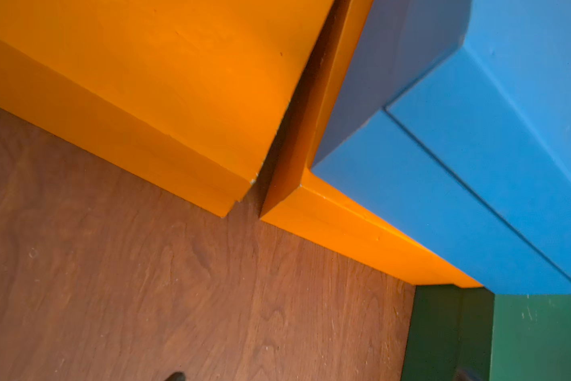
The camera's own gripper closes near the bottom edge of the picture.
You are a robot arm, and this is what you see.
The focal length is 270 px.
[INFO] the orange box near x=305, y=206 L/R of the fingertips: Left
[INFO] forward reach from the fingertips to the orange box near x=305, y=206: 15.5cm
